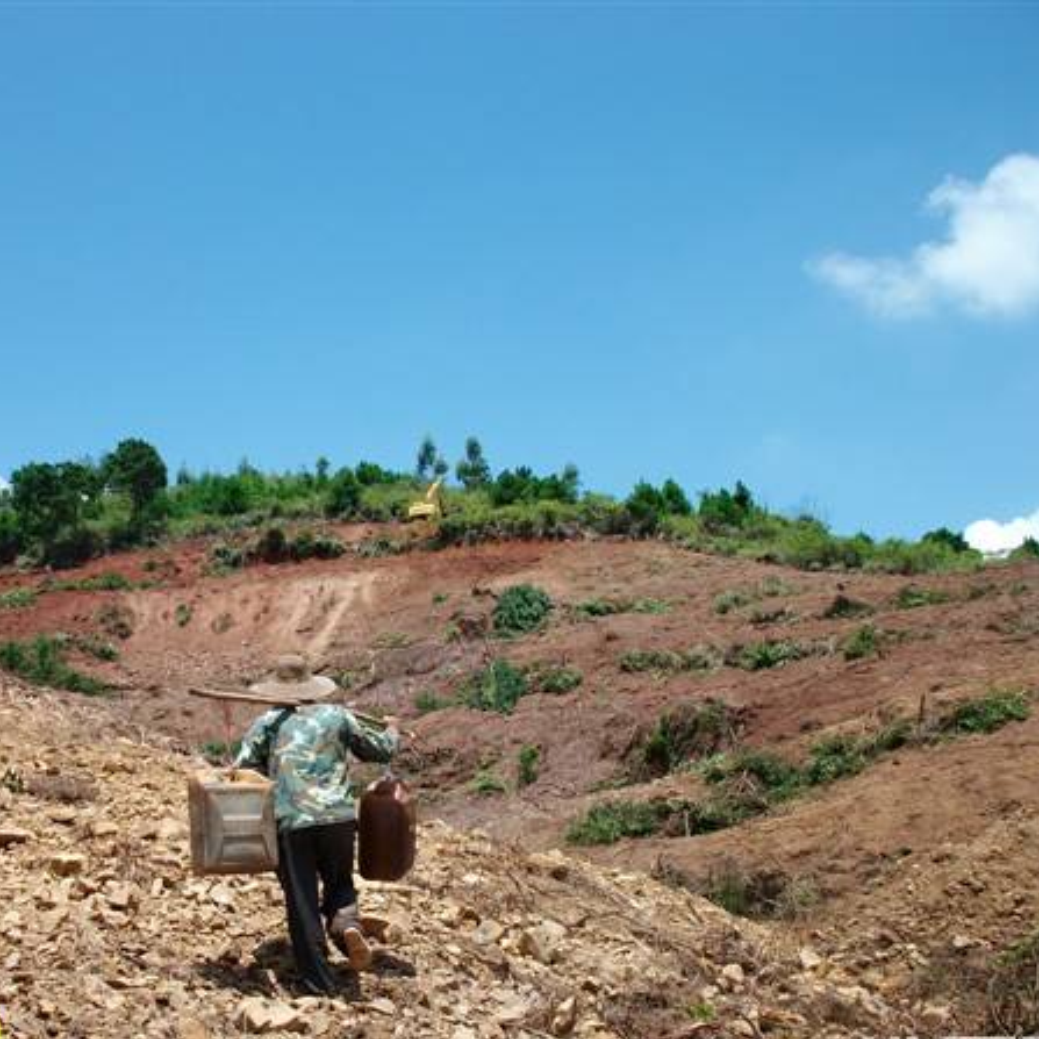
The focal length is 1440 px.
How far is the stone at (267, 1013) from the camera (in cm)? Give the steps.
Opposite edges: (236, 1015), (303, 1015)
Real span ≈ 23.8 cm
Apparent span = 303 - 236 = 67 px
Distance = focal length * real span / apparent span = 1440 * 23.8 / 67 = 511.5 cm
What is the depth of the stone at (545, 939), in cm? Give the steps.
Opposite edges: (517, 943), (566, 943)
Real span ≈ 22.8 cm
Apparent span = 566 - 517 = 49 px
Distance = focal length * real span / apparent span = 1440 * 22.8 / 49 = 670.0 cm
